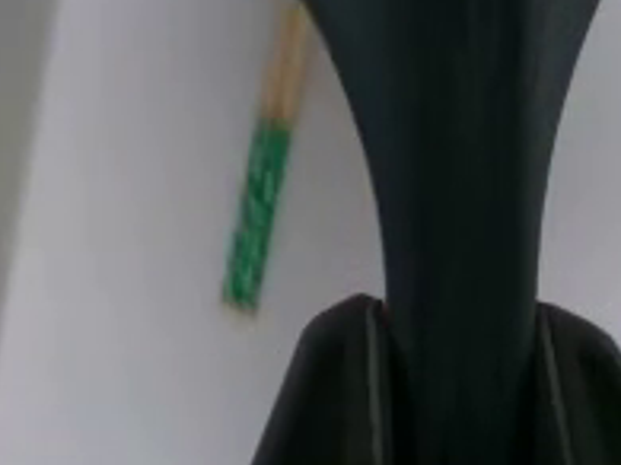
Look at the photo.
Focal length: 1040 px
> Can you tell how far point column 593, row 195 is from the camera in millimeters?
359 millimeters
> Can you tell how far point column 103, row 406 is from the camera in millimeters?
387 millimeters
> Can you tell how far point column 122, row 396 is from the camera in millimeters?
387 millimeters
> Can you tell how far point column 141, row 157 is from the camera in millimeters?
390 millimeters
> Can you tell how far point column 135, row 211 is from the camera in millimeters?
392 millimeters
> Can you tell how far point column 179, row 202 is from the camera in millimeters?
390 millimeters
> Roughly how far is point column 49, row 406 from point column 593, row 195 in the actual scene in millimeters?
212 millimeters
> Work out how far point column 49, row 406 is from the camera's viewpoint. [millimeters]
390 millimeters
